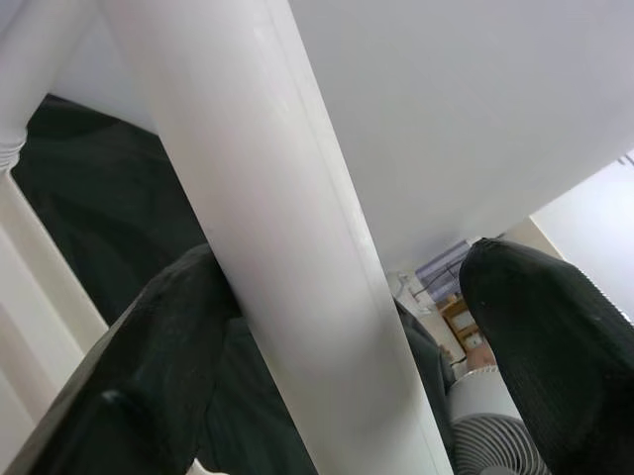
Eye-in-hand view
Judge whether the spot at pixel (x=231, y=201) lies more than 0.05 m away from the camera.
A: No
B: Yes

B

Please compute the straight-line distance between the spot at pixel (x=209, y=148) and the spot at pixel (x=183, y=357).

0.04 m

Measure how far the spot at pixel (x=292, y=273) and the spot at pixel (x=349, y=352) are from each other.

0.02 m

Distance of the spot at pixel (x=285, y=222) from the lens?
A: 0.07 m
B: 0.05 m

A

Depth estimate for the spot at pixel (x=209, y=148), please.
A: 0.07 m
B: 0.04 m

A

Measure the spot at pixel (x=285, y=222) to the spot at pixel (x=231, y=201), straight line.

0.01 m

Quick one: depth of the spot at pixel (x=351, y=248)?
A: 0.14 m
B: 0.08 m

B

